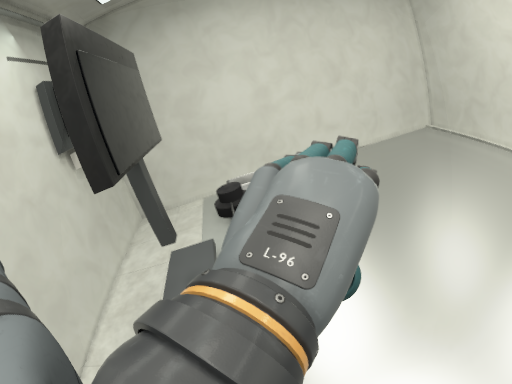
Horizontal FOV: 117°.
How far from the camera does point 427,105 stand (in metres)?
3.903

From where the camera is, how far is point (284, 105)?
349.9 centimetres

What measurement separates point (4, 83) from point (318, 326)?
8.506 ft

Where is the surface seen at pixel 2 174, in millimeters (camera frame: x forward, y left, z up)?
(1148, 1853, 128)

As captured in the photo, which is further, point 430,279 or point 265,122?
point 265,122

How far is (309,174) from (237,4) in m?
3.787

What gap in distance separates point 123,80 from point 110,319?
2.115 metres

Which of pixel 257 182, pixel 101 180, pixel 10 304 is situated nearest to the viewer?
pixel 10 304

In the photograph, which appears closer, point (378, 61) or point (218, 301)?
point (218, 301)

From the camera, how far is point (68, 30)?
0.306 m

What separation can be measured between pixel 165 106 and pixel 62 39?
3.187 metres

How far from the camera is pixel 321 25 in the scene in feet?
10.234

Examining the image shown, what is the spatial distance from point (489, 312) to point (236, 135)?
347.7cm

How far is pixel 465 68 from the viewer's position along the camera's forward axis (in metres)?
2.698

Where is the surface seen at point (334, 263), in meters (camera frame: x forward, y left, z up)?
(0.096, -0.032, -0.029)

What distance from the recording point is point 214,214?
119.4 cm

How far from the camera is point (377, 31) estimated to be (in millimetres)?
3254

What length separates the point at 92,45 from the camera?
411 mm

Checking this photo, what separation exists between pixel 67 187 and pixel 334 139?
12.219 ft

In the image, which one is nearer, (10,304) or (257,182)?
(10,304)

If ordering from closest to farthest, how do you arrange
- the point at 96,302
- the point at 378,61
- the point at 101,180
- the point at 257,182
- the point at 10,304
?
1. the point at 10,304
2. the point at 257,182
3. the point at 101,180
4. the point at 96,302
5. the point at 378,61

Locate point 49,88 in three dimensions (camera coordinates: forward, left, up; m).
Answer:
(1.732, 2.053, 1.029)

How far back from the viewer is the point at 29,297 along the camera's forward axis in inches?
43.64
